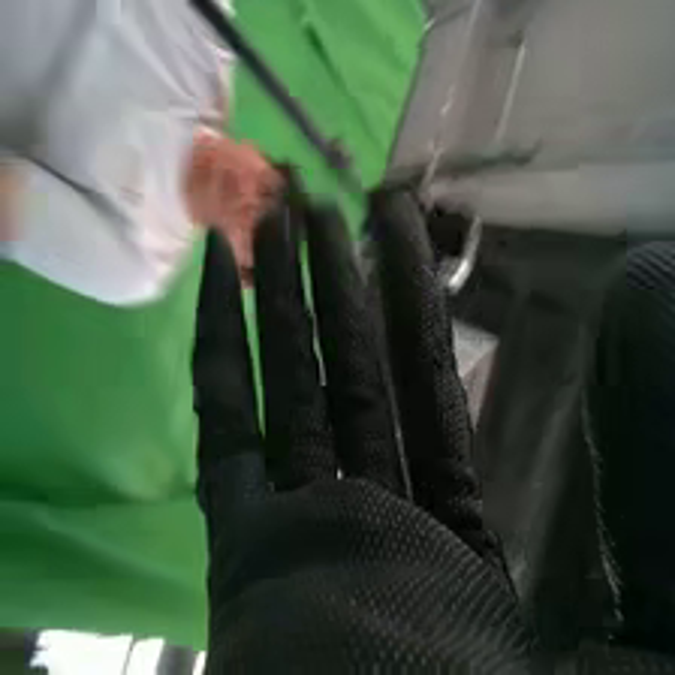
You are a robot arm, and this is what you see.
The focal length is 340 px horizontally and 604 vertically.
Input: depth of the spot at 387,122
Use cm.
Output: 164.1cm
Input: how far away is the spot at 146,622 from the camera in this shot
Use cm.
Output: 124.1cm
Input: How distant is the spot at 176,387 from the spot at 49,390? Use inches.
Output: 13.4in
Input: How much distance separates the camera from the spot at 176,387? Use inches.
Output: 44.9in
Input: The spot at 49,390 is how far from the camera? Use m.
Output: 0.998m
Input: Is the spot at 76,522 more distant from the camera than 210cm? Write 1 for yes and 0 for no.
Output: 0
